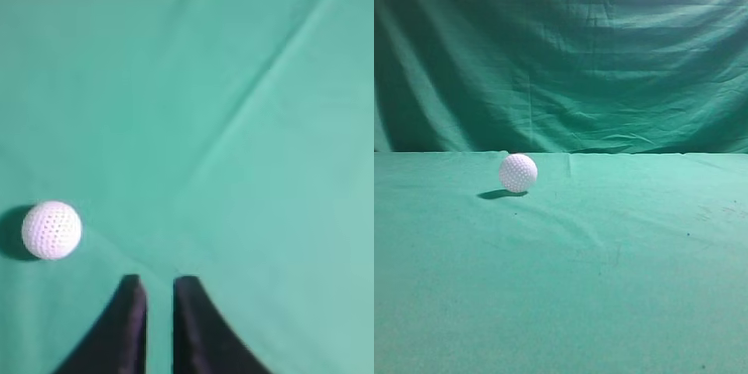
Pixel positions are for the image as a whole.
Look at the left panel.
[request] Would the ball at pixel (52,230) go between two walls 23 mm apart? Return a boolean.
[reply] false
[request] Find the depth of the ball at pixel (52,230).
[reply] 318 mm
